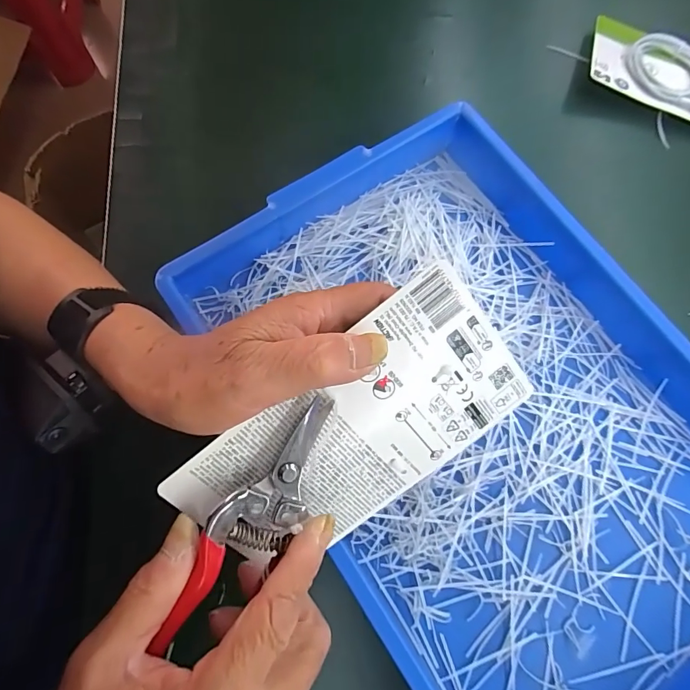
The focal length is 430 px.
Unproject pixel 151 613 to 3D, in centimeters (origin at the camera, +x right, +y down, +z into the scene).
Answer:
(-8.5, 11.5, 19.8)

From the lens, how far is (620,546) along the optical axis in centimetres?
32.2

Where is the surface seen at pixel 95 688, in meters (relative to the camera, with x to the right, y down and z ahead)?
(-0.101, 0.135, 0.182)

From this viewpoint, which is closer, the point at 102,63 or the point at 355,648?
the point at 355,648

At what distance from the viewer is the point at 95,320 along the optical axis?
0.237 meters

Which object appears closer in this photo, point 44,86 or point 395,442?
point 395,442

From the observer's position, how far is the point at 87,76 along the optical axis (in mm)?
1197

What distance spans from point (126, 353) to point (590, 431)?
318 mm

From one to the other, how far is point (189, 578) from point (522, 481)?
225mm

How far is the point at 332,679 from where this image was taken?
305mm

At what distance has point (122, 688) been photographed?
183 mm

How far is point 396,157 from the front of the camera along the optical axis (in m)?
0.341

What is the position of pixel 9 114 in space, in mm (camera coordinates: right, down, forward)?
(-1036, -716, 1212)

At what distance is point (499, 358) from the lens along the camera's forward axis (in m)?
0.231

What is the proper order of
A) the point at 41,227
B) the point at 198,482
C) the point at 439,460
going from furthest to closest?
the point at 41,227
the point at 439,460
the point at 198,482

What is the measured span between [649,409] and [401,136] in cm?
27.5

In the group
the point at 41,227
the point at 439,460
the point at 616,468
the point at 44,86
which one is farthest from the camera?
the point at 44,86

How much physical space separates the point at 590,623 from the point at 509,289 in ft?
0.751

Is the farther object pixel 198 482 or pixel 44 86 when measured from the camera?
pixel 44 86

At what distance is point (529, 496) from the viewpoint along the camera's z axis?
31.8 centimetres

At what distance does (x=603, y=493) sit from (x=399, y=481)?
0.169m

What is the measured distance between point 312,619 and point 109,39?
5.548 ft

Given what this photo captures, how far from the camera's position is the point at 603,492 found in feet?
1.072
